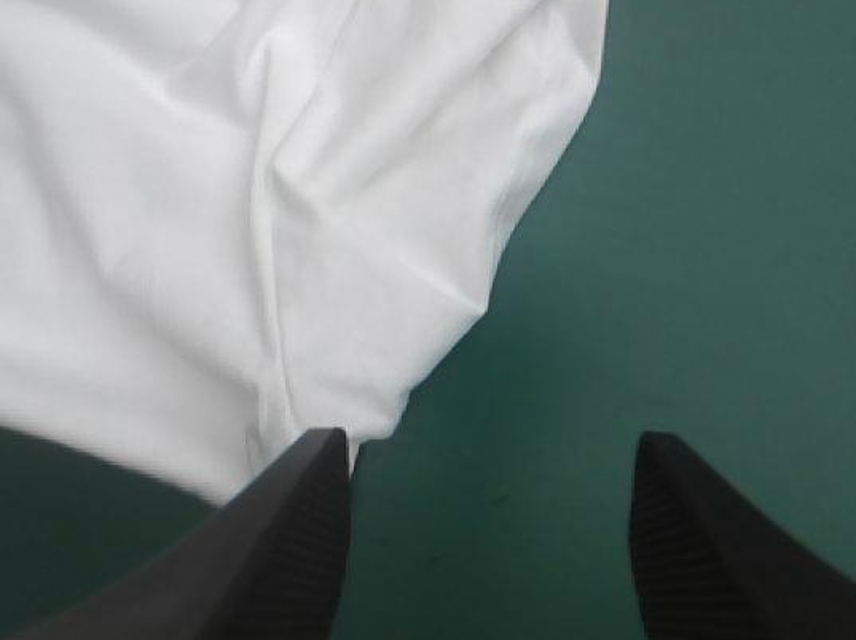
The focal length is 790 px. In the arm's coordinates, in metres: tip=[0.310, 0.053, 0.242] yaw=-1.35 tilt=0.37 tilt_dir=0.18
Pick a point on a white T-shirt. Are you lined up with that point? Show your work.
White T-shirt: pixel (263, 153)
Where the gripper would land: (477, 372)
Error right in the image: about -0.076 m
Error up in the image: about 0.076 m
Image right, in the arm's axes = (cos(yaw), sin(yaw)) = (cos(-1.35), sin(-1.35)) = (0.219, -0.976)
Image up, in the arm's axes = (-sin(yaw), cos(yaw)) = (0.976, 0.219)
Move = error right * image right + error up * image up = -0.076 * (0.219, -0.976) + 0.076 * (0.976, 0.219) = (0.058, 0.091) m
Goal = tip + move = (0.310, 0.053) + (0.058, 0.091) = (0.368, 0.144) m
Length of the move = sqrt(0.058^2 + 0.091^2) = 0.108 m
Lined up (within 0.02 m)? 0.108 >= 0.02, so no
